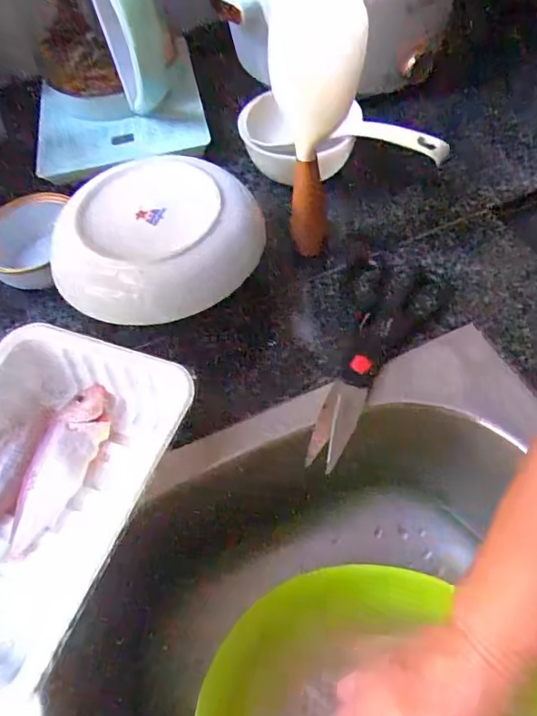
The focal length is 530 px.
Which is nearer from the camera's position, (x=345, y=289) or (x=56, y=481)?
(x=56, y=481)

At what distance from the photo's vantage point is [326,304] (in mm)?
453

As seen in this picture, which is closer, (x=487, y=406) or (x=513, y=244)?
(x=487, y=406)

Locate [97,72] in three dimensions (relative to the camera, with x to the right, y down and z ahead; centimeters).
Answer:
(-18.8, -31.3, 58.0)

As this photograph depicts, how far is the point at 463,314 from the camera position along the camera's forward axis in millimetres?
439

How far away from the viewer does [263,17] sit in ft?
1.787

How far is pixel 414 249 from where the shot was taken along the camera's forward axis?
47.9 centimetres

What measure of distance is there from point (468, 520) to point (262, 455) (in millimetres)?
225

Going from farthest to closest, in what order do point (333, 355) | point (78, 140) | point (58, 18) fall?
point (78, 140)
point (58, 18)
point (333, 355)

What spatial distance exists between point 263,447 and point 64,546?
5.99 inches

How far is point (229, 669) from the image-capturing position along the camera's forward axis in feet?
1.308

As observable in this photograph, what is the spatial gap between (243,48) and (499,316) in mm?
416

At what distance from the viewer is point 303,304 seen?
45.6 cm

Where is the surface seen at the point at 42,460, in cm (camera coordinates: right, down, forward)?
(-16.0, 7.3, 37.2)

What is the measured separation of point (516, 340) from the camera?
423 mm

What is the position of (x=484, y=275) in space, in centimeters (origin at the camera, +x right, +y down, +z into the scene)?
(18.9, -7.2, 46.2)

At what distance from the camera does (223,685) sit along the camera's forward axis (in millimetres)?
393

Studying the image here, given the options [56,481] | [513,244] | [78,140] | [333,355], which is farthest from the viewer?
[78,140]

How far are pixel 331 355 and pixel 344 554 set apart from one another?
0.680ft

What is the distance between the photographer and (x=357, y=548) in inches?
19.96

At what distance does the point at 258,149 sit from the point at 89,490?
33.0cm

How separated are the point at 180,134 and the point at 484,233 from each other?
13.24 inches

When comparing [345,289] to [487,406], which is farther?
[345,289]
